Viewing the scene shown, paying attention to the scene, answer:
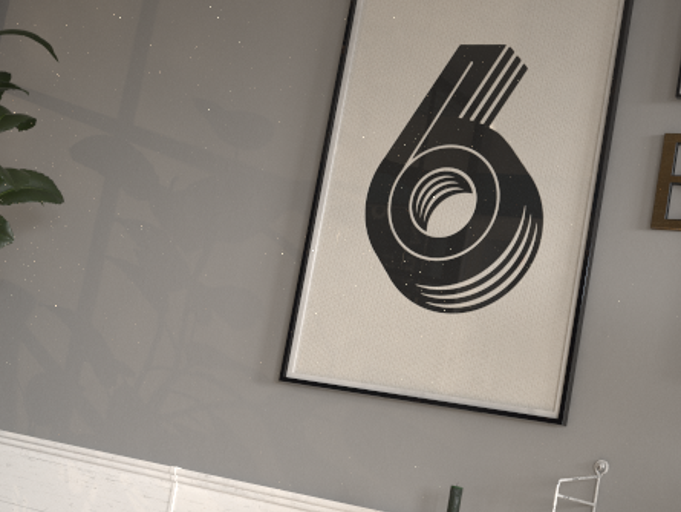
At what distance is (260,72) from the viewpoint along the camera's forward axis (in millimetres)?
4065

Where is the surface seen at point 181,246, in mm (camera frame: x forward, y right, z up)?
(4058, -479, 30)

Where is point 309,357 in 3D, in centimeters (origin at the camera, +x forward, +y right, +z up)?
(373, -9, -28)

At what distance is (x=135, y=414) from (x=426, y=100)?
1.25 meters

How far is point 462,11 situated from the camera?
12.3 ft

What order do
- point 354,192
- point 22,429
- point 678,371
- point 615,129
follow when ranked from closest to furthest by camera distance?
point 678,371, point 615,129, point 354,192, point 22,429

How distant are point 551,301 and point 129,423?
133cm

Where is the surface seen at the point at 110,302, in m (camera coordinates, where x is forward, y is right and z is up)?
(4.14, -0.71, -0.14)

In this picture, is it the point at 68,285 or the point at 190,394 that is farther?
the point at 68,285

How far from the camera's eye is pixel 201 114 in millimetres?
4139

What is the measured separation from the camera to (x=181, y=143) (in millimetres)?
4148

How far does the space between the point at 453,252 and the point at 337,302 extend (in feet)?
1.17

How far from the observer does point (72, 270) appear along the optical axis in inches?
167

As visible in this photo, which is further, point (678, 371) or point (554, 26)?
point (554, 26)

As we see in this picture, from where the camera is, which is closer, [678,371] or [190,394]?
[678,371]

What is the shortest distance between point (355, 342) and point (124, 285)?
0.85 meters

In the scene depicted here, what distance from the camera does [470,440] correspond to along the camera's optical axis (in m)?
3.48

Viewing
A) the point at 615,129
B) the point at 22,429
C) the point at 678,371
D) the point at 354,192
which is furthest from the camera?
the point at 22,429

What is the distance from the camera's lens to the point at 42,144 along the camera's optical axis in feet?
14.5

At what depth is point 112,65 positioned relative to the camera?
436 cm

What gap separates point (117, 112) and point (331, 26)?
79cm

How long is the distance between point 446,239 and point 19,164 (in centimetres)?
161

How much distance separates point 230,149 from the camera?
4.05 meters
